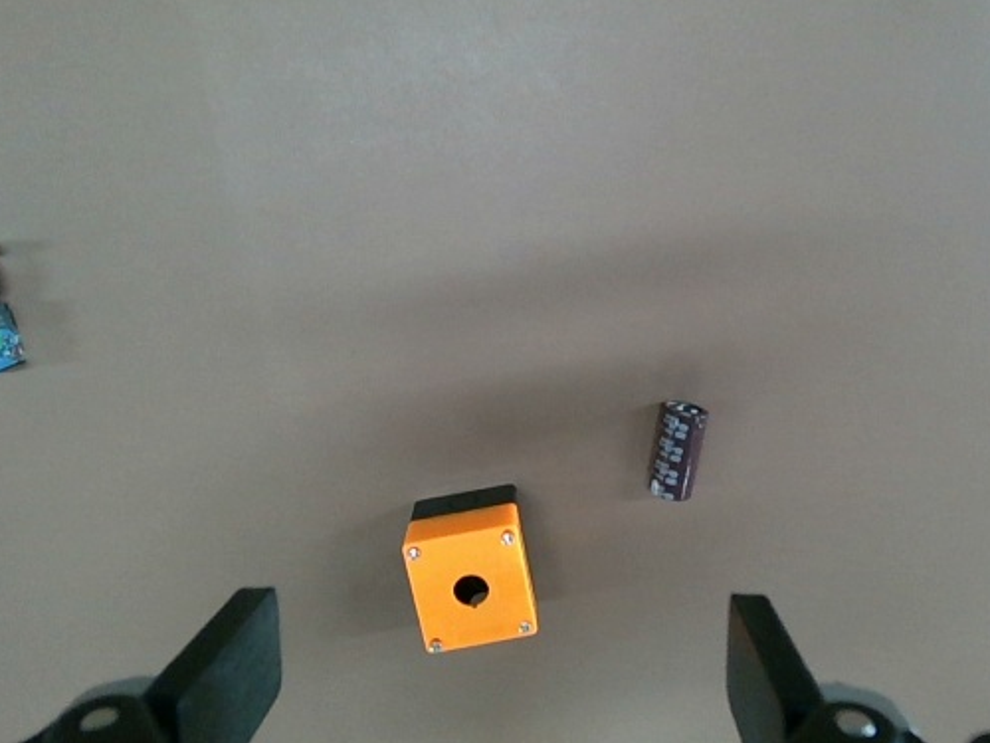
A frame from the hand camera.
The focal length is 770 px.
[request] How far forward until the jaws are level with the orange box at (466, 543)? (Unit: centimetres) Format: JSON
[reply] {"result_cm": 29.8}
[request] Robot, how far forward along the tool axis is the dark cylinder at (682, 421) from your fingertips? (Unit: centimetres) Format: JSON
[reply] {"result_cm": 33.6}
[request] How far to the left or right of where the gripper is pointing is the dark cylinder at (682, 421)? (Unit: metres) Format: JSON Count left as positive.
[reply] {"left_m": -0.093}
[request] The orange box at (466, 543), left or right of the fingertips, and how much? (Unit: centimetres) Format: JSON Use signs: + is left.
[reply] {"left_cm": 4.5}
